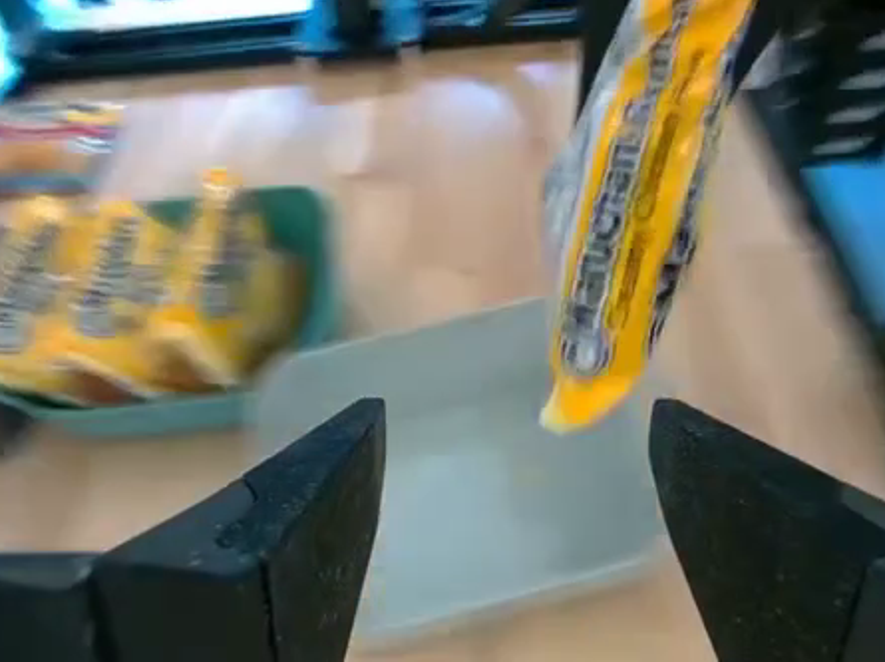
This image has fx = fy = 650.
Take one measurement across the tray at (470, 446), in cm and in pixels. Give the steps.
True span ≈ 14.8 cm
Edge pixels: (422, 329), (494, 608)
Apparent span = √((494 − 422)² + (608 − 329)²) = 288 px
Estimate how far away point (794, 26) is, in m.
0.22
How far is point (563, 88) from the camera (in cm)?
59.7
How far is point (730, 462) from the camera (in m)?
0.08
